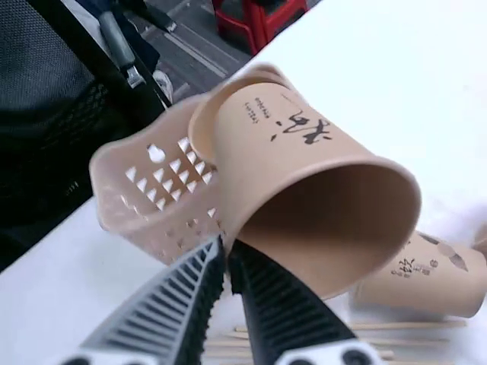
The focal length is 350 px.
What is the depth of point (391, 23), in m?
0.43
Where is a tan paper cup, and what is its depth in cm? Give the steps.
Position in the image: (435, 277)
Edges: (418, 308), (427, 237)
Size in the image = √((427 − 418)² + (308 − 237)²) = 72 px
Actual size ≈ 5.3 cm
Distance = focal length × actual size ÷ size in the image = 350 × 5.3 ÷ 72 = 25.8 cm
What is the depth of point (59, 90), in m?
0.56
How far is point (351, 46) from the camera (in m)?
0.43
